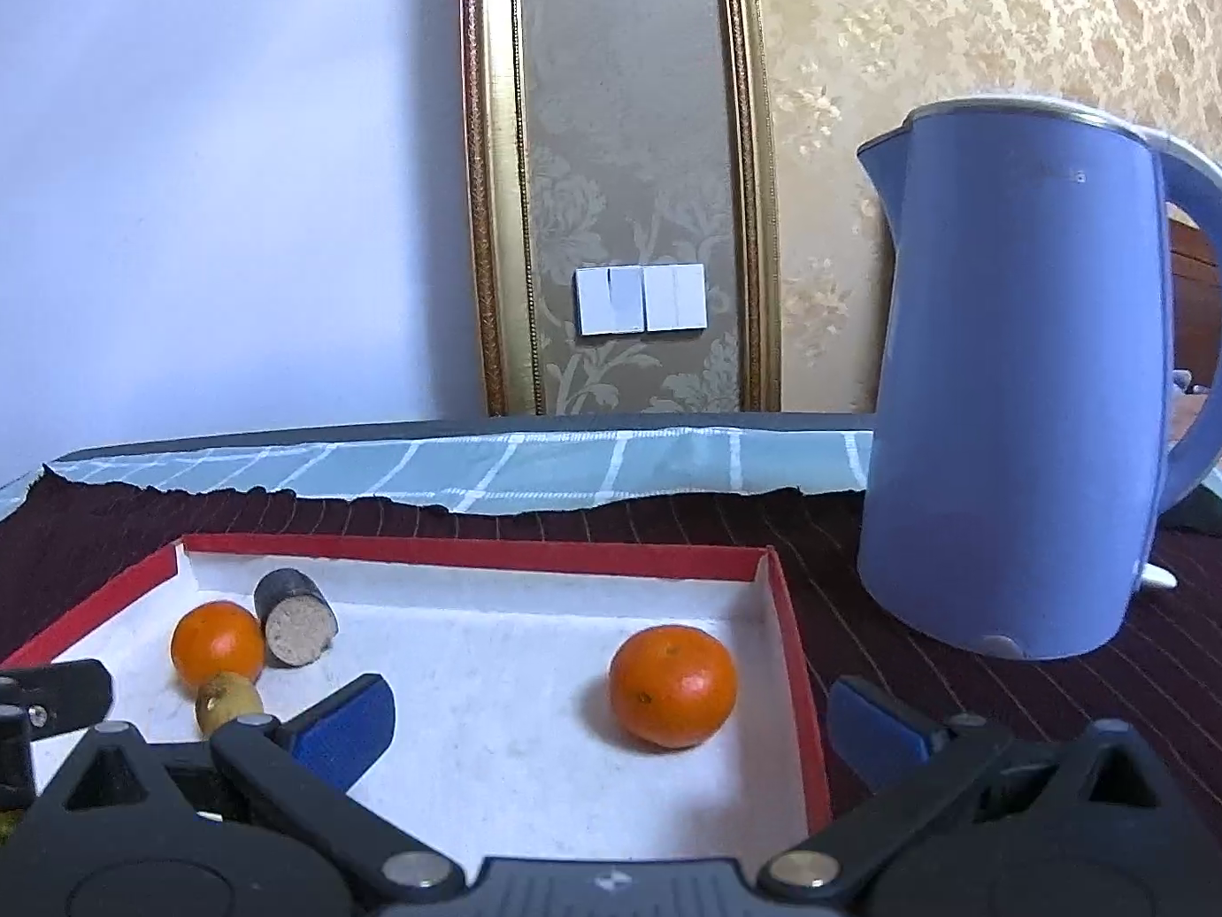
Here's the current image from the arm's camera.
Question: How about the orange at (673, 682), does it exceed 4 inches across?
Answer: Nope.

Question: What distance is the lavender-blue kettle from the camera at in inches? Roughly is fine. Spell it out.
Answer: Nine inches.

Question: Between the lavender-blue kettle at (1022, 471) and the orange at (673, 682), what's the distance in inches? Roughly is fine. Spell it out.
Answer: Six inches.

